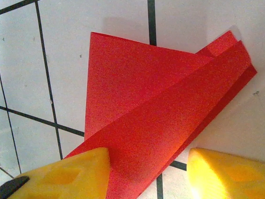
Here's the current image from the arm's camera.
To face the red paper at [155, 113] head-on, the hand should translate 0.2 cm right and 2.5 cm up.
